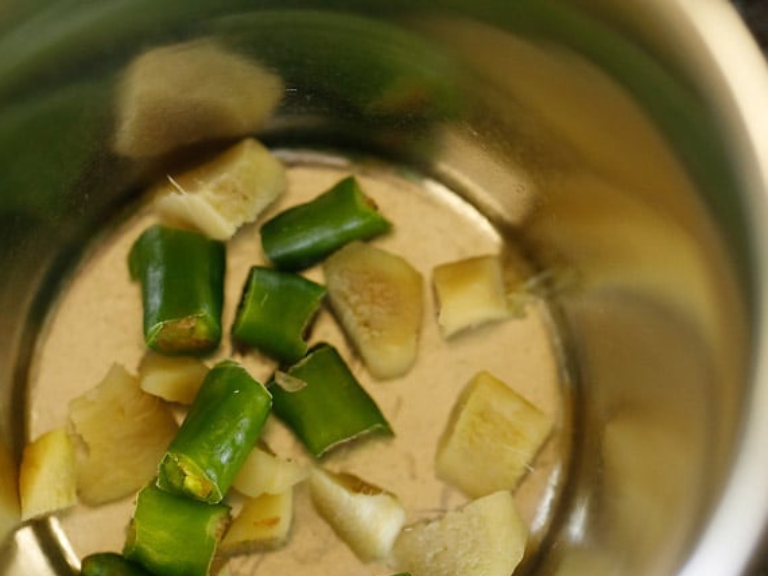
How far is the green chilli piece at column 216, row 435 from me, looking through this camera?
19.2 cm
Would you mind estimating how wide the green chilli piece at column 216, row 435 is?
0.8 cm
